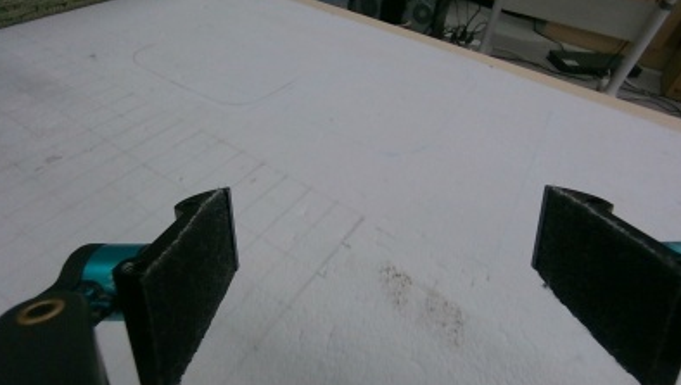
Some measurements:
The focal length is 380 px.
measured depth of point (109, 133) (inches) = 10
point (676, 23) camera range (inches) = 73
point (334, 88) camera distance (inches) = 13
depth diff point (595, 88) - point (521, 170) (inches) = 58
camera-nearest of point (104, 80) and point (502, 384) = point (502, 384)
